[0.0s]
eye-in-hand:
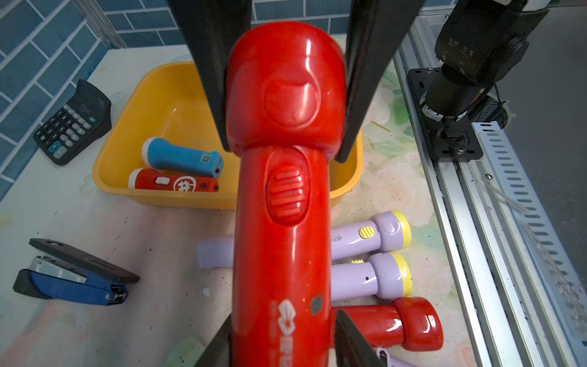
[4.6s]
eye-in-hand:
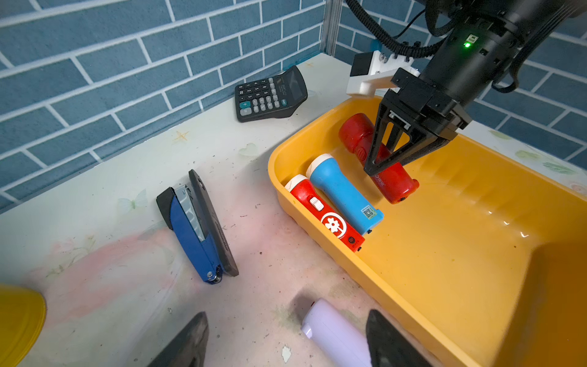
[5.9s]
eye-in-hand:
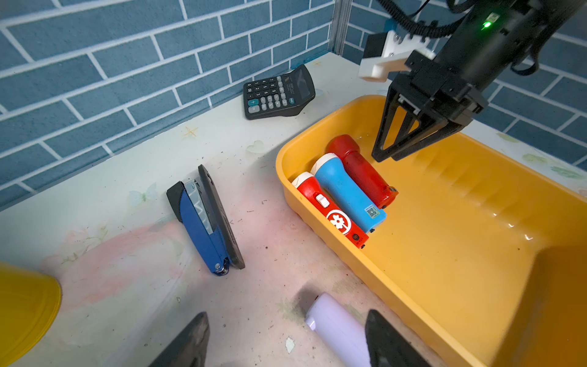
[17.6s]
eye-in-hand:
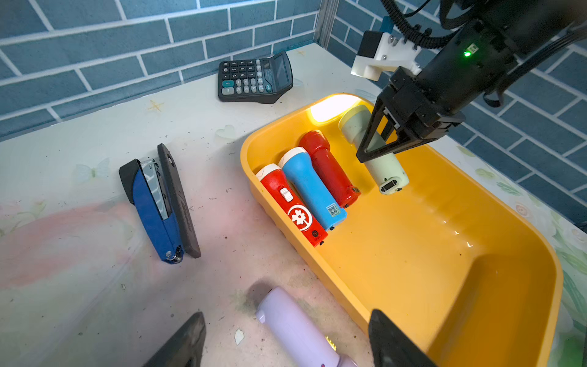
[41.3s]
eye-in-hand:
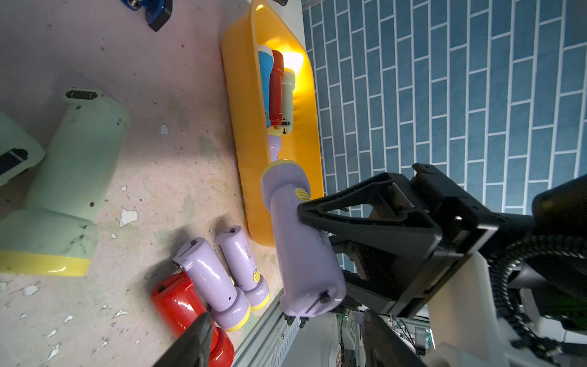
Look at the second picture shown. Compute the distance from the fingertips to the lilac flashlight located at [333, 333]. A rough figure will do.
13 centimeters
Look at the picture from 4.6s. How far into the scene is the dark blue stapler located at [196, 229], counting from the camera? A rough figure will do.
25 centimeters
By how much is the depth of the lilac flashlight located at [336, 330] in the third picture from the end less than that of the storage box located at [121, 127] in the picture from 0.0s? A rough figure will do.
11 centimeters
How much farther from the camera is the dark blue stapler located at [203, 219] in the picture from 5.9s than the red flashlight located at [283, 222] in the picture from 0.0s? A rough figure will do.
20 centimeters
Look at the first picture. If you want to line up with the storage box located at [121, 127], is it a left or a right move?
Left
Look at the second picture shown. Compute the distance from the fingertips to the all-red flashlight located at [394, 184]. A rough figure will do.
22 centimeters
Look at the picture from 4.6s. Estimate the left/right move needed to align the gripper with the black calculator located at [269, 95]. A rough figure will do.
Left 3 centimeters
